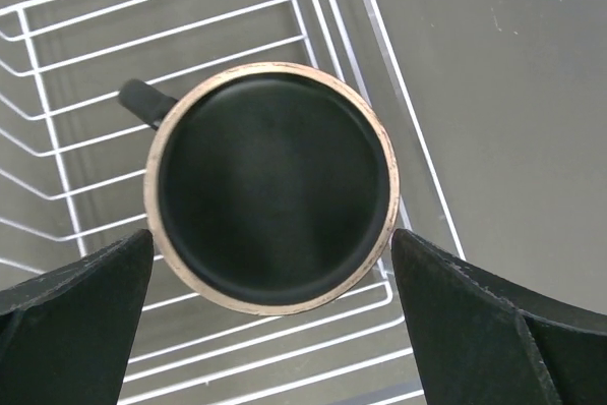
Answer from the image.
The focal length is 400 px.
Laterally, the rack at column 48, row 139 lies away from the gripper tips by 17.1 cm left.
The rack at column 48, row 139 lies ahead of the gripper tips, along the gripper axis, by 13.5 cm.
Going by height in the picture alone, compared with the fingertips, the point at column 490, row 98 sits higher.
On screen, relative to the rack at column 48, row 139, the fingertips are lower.
